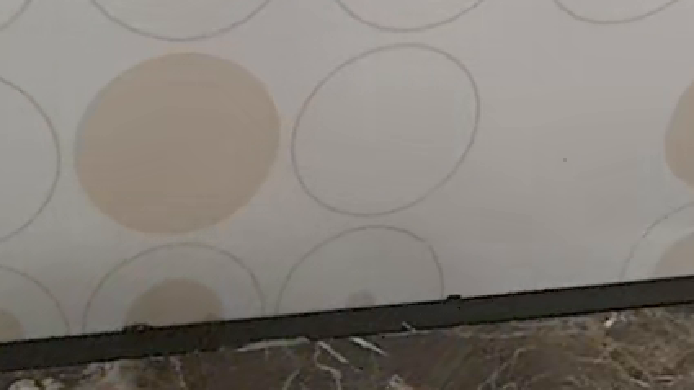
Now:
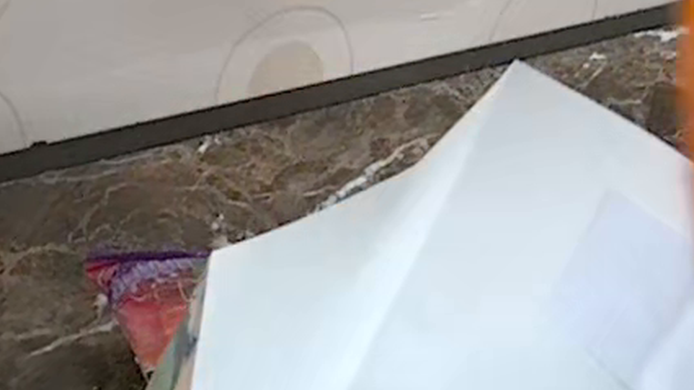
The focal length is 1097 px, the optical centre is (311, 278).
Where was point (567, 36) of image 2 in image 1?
out of view
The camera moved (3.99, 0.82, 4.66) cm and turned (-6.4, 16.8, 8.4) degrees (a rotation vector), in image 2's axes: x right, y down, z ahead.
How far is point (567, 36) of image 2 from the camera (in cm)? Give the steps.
In image 1: out of view, so can't triangulate
Estimated depth ≈ 80.2 cm
